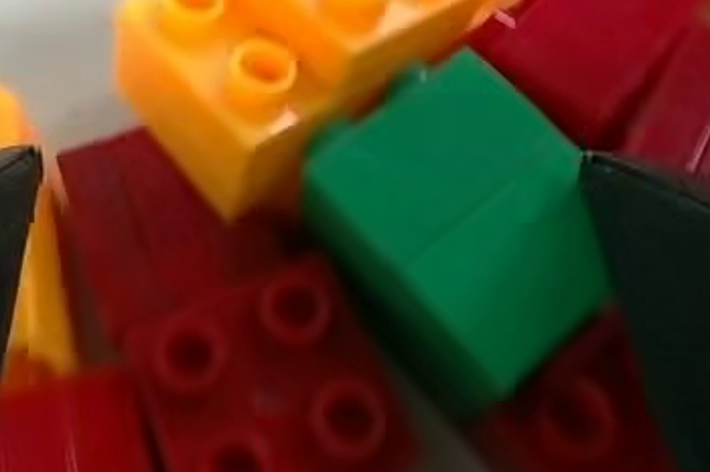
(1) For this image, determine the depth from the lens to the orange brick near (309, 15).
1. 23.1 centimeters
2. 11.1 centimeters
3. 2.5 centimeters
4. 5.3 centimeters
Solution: 2
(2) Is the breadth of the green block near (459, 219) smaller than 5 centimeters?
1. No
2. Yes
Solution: 2
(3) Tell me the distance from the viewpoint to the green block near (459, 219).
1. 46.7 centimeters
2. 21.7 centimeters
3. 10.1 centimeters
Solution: 3
